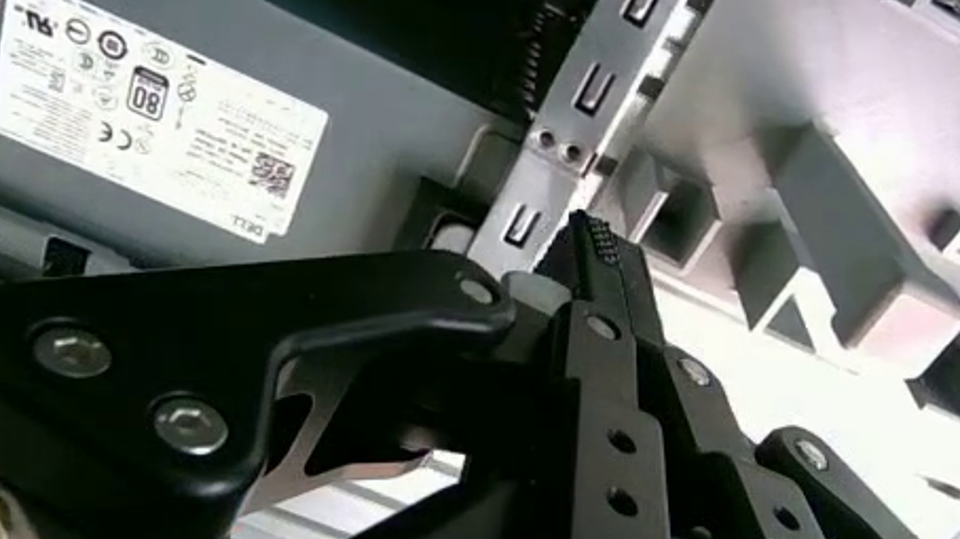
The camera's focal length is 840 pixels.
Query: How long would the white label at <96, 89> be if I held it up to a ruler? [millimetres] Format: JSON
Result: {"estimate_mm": 77}
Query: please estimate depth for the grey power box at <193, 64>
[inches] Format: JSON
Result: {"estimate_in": 7.8}
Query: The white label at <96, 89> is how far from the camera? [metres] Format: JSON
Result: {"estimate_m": 0.204}
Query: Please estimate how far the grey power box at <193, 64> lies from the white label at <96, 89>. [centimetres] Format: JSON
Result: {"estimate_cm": 2.7}
